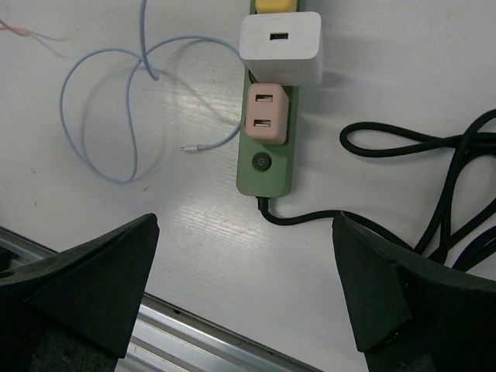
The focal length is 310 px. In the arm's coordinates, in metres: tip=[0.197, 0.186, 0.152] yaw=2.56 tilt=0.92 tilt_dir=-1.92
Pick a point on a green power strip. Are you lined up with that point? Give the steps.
Green power strip: at (271, 184)
Where the gripper would land if lowered vertically: (294, 204)
Offset right in the picture ≈ -0.015 m
Offset up in the picture ≈ 0.020 m
Picture right, in the arm's axes = (cos(yaw), sin(yaw)) = (cos(2.56), sin(2.56)) = (-0.836, 0.549)
Picture up, in the arm's axes = (-sin(yaw), cos(yaw)) = (-0.549, -0.836)
Move = offset right * picture right + offset up * picture up = -0.015 * (-0.836, 0.549) + 0.020 * (-0.549, -0.836) = (0.002, -0.025) m
Goal = tip + move = (0.197, 0.186) + (0.002, -0.025) = (0.199, 0.161) m
Distance to move = sqrt(0.002^2 + (-0.025)^2) = 0.025 m
Lined up (within 0.02 m)? 0.025 >= 0.02, so no
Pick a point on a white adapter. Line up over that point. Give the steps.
White adapter: at (281, 46)
Where the gripper would land if lowered vertically: (294, 204)
Offset right in the picture ≈ 0.007 m (as if seen from straight overhead; perspective puts the point's pixel left of the landing spot)
Offset up in the picture ≈ 0.110 m
Picture right, in the arm's axes = (cos(yaw), sin(yaw)) = (cos(2.56), sin(2.56)) = (-0.836, 0.549)
Picture up, in the arm's axes = (-sin(yaw), cos(yaw)) = (-0.549, -0.836)
Move = offset right * picture right + offset up * picture up = 0.007 * (-0.836, 0.549) + 0.110 * (-0.549, -0.836) = (-0.066, -0.088) m
Goal = tip + move = (0.197, 0.186) + (-0.066, -0.088) = (0.131, 0.098) m
Distance to move = sqrt((-0.066)^2 + (-0.088)^2) = 0.110 m
Lined up before the move (within 0.02 m)? 0.110 >= 0.02, so no
